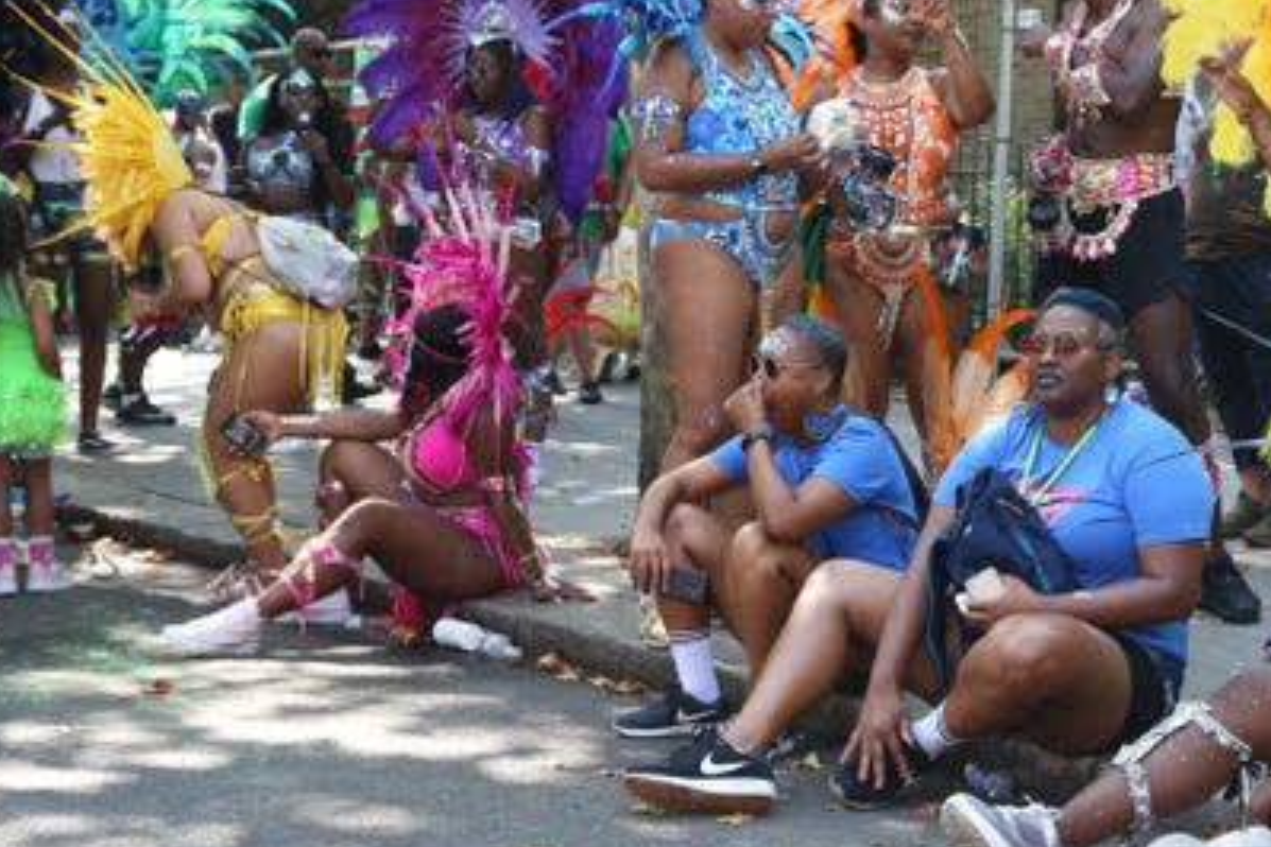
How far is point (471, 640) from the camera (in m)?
7.426
